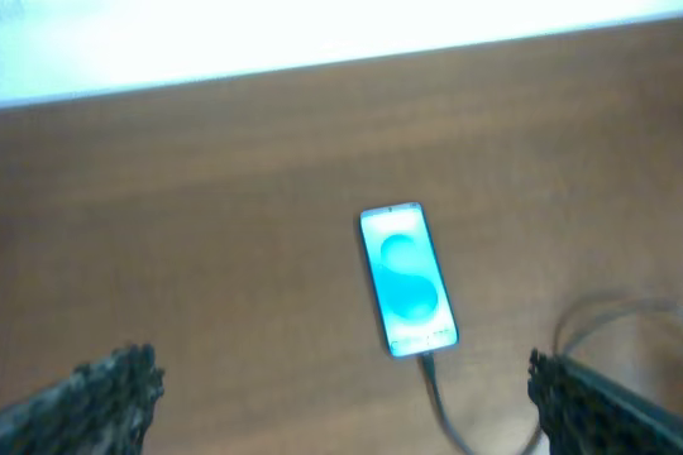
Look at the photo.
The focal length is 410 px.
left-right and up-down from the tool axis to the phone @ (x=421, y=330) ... 71 millimeters to the right, then 212 millimeters down
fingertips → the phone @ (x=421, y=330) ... 348 millimeters
